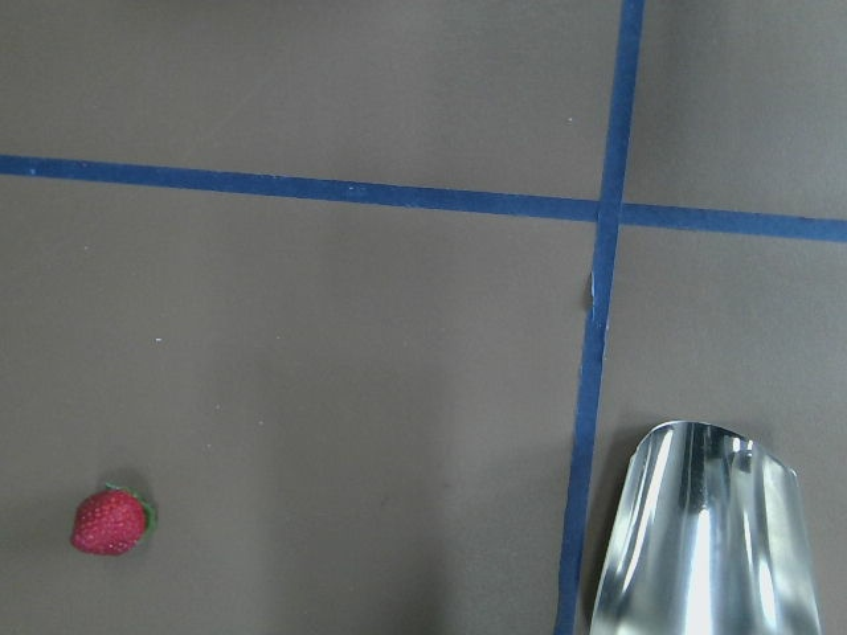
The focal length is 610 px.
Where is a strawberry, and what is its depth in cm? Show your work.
Position in the image: (113, 519)
Edge pixels: (87, 497), (131, 548)
Size in pixels = sqrt((131 - 87)^2 + (548 - 497)^2) = 67 px
Physical size: about 3.2 cm
Depth = focal length * physical size / size in pixels = 610 * 3.2 / 67 = 29.1 cm
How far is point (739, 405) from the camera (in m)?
0.28
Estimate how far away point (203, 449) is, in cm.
30.7
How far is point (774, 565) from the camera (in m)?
0.27
